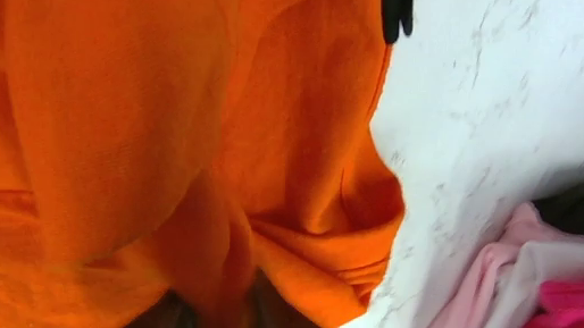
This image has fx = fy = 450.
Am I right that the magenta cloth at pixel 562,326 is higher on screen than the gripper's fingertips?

No.

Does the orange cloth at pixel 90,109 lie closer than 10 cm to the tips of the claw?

yes

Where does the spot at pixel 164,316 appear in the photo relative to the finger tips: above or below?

In the photo, the spot at pixel 164,316 is below the finger tips.

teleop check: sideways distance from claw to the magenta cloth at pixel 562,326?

15 cm right, approximately.

